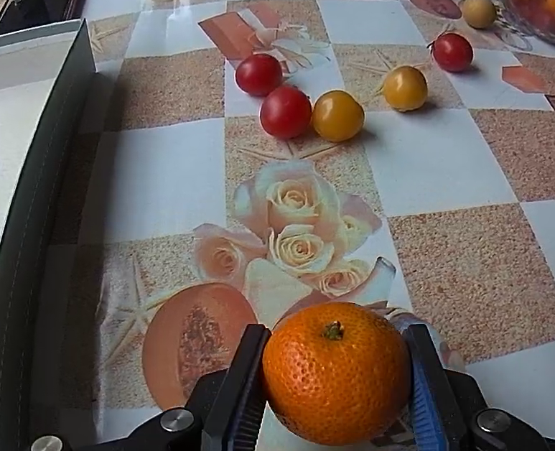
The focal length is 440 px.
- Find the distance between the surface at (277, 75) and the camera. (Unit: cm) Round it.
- 21 cm.
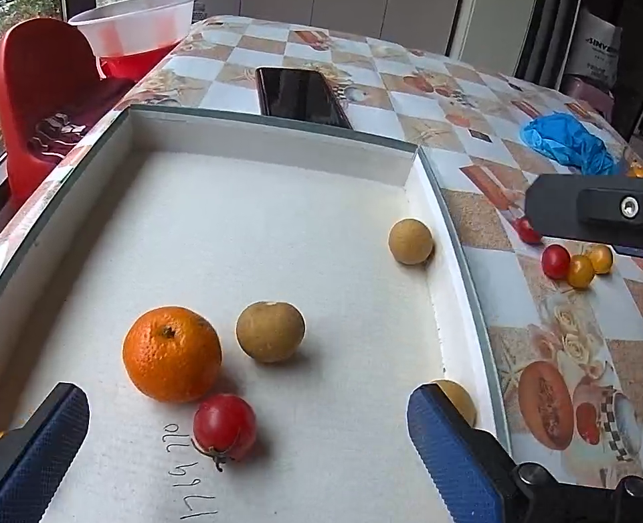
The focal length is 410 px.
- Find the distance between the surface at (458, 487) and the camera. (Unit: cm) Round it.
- 8 cm.
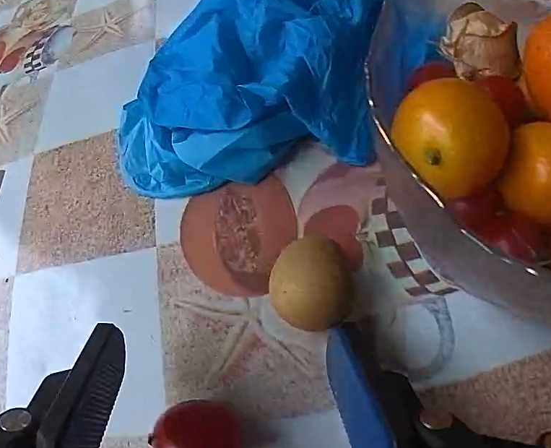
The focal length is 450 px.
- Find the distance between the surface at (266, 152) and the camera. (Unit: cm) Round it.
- 16 cm.
